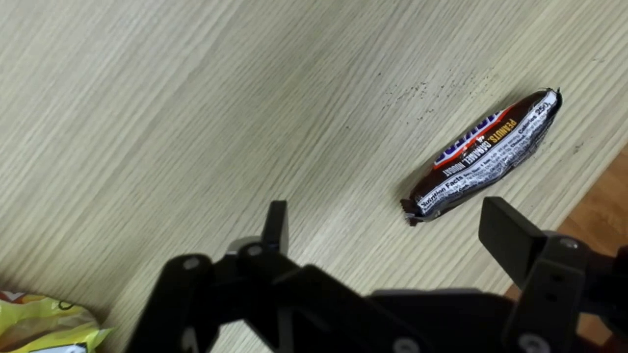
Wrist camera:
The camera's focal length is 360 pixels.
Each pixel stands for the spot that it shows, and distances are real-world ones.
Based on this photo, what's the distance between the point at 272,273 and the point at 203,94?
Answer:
Around 6.9 in.
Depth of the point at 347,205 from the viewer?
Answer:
I'd estimate 10.1 in.
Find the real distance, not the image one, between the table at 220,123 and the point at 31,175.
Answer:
They're about 5.2 in apart.
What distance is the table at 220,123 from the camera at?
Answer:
Roughly 9.7 in from the viewpoint.
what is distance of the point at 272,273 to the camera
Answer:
Roughly 4.0 in.
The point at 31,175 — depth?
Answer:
Estimated at 9.5 in.
